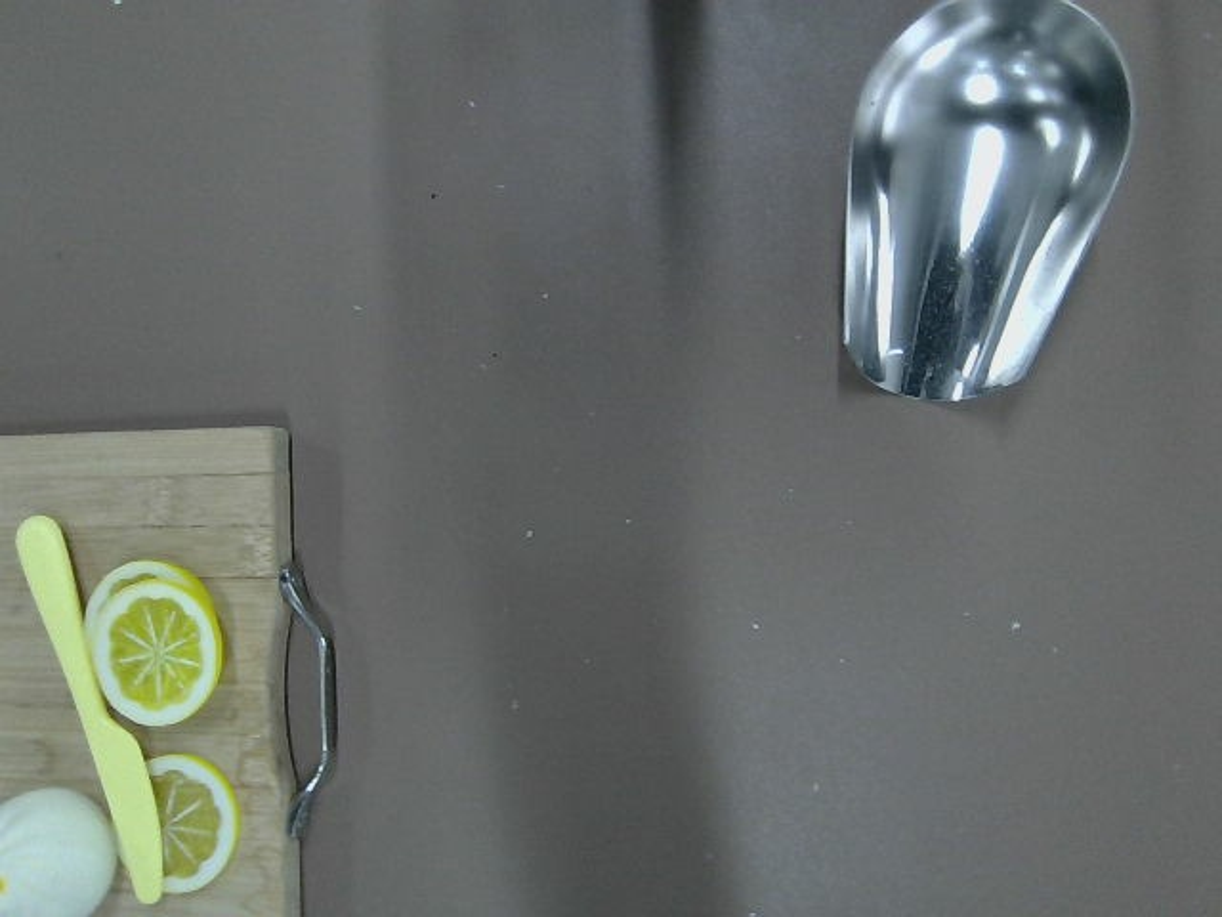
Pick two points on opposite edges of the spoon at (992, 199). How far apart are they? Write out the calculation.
Physical size ≈ 9.3 cm
Edges: (848, 191), (1105, 206)
Apparent size = √((1105 − 848)² + (206 − 191)²) = 257 px
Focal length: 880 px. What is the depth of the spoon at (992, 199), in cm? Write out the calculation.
Depth = focal length × physical size / apparent size = 880 × 9.3 / 257 = 31.8 cm
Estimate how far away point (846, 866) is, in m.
0.362
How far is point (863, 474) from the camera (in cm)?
36.4
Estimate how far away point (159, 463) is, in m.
0.387
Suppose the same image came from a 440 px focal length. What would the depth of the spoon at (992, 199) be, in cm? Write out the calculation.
Depth = focal length × physical size / apparent size = 440 × 9.3 / 257 = 15.9 cm
